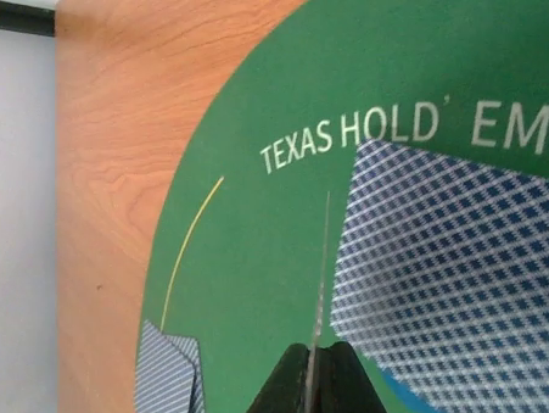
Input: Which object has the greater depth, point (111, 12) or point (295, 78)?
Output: Point (111, 12)
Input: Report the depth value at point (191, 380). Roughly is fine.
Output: 257 millimeters
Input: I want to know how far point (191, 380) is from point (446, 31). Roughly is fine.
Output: 215 millimeters
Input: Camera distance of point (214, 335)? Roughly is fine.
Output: 236 millimeters
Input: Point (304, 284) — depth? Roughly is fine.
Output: 170 millimeters
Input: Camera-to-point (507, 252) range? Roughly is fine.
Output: 100 millimeters
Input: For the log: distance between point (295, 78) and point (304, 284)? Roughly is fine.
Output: 73 millimeters
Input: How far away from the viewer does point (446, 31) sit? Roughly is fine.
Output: 114 millimeters
